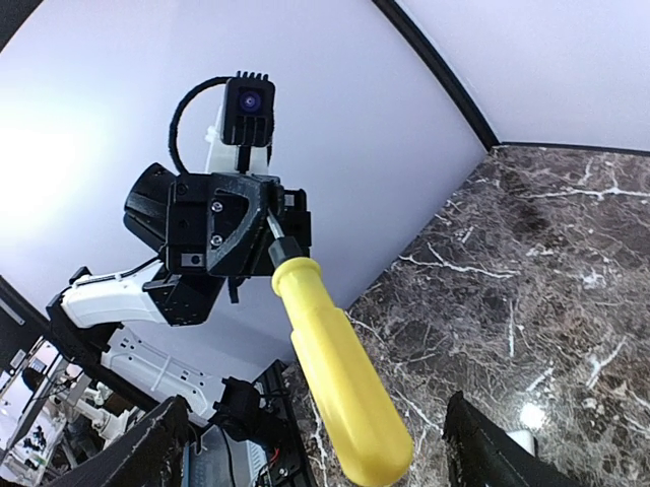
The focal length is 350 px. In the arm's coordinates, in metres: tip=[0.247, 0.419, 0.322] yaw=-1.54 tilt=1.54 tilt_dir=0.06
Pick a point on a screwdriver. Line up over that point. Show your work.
Screwdriver: at (364, 425)
Where the gripper would land: below the picture
Error right in the picture ≈ 0.019 m
Error up in the picture ≈ -0.011 m (measured parallel to the ground, though from here the point appears above the landing spot)
Picture right, in the arm's axes = (cos(yaw), sin(yaw)) = (cos(-1.54), sin(-1.54)) = (0.031, -1.000)
Picture up, in the arm's axes = (-sin(yaw), cos(yaw)) = (1.000, 0.031)
Move = error right · picture right + error up · picture up = 0.019 · (0.031, -1.000) + (-0.011) · (1.000, 0.031) = (-0.010, -0.019) m
New position = tip + move = (0.247, 0.419) + (-0.010, -0.019) = (0.237, 0.400) m
Distance to move = √((-0.010)² + (-0.019)²) = 0.021 m
Already lined up (within 0.02 m)? 0.021 ≥ 0.02, so no
